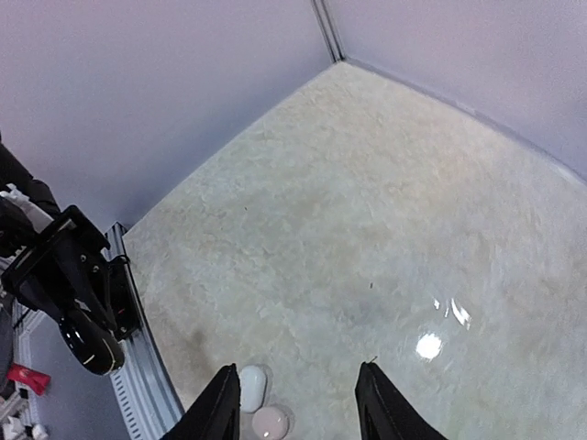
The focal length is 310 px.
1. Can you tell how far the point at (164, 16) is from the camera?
49.0 cm
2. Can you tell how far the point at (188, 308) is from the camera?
50.1 cm
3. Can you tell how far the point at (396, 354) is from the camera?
35.5 cm
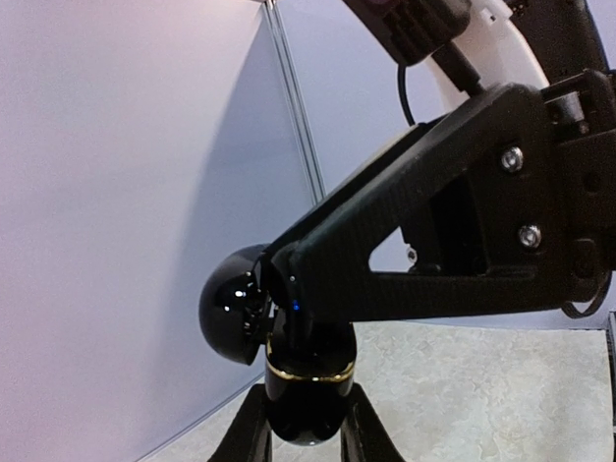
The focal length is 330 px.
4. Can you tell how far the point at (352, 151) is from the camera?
83.1 cm
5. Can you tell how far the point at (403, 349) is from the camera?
69.1 cm
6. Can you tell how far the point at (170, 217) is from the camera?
61.1 cm
